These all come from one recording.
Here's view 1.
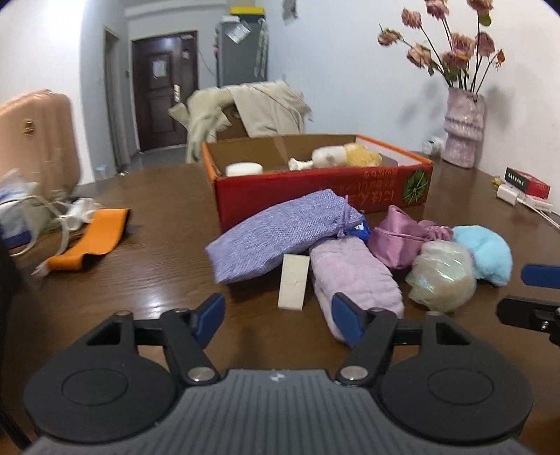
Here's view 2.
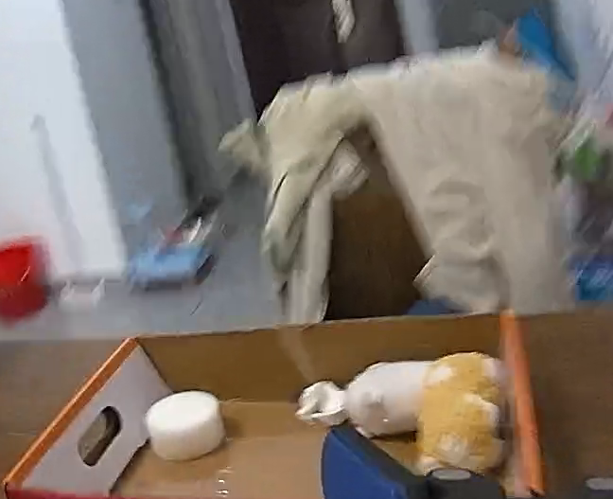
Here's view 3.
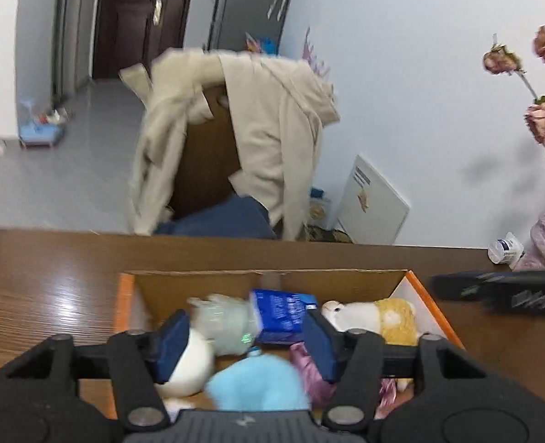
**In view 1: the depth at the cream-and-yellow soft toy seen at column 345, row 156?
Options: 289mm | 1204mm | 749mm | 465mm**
465mm

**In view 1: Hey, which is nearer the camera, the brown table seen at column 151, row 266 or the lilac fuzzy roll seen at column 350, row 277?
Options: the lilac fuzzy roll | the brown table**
the lilac fuzzy roll

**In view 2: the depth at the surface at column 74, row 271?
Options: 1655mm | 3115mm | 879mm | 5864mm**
3115mm

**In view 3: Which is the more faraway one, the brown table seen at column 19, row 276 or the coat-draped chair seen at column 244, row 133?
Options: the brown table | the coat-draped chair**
the coat-draped chair

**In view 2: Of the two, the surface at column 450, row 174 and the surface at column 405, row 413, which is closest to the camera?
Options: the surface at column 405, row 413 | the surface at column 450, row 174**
the surface at column 405, row 413

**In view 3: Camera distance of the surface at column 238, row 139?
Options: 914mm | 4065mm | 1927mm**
914mm

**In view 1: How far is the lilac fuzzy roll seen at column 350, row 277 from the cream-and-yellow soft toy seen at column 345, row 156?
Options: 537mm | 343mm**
343mm

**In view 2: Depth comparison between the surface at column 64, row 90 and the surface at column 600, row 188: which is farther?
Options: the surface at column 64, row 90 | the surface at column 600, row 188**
the surface at column 64, row 90

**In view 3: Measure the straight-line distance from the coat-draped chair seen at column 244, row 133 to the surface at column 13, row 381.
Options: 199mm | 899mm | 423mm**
899mm

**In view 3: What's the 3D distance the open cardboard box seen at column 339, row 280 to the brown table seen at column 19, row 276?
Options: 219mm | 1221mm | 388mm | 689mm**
388mm

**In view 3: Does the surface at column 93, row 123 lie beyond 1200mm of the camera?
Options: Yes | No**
Yes

